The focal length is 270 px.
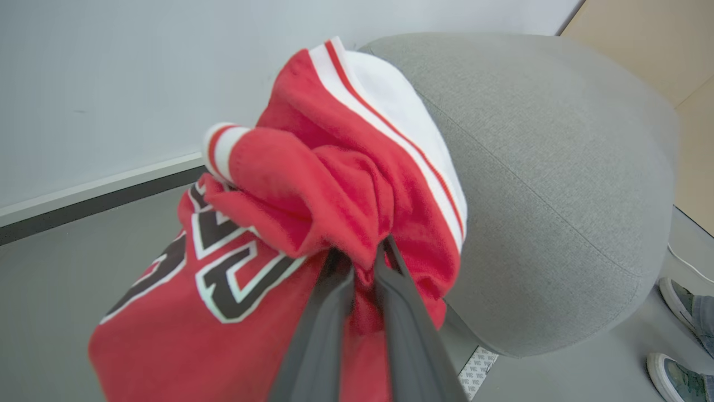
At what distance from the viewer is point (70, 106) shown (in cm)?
34.7

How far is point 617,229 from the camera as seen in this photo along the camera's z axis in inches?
12.08

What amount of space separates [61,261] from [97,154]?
18.2 cm

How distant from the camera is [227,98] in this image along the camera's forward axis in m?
0.492

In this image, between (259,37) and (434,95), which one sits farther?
(259,37)

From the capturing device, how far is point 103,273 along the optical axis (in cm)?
42.4

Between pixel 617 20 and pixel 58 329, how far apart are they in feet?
6.079

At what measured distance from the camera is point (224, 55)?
0.434 meters

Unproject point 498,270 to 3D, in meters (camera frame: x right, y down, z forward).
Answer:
(0.191, 0.076, 0.361)

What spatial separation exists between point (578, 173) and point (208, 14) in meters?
0.544

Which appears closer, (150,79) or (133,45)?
(133,45)

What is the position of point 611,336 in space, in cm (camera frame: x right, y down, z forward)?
(64.2, 31.0, 65.0)

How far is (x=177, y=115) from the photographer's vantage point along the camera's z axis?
0.456m

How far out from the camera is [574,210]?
31.3 centimetres

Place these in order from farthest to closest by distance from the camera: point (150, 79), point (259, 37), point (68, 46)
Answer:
point (259, 37) > point (150, 79) > point (68, 46)

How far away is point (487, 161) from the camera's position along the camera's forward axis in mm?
348

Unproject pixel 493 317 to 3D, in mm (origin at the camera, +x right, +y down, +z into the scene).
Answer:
(203, 155, 399)

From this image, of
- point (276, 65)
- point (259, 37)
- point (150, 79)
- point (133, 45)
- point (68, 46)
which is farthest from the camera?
point (276, 65)

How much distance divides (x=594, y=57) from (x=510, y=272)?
68.4 centimetres

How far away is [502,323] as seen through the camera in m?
0.391

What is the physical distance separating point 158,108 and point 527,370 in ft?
2.763

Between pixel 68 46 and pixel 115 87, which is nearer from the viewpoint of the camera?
pixel 68 46

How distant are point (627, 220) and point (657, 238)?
5.8cm
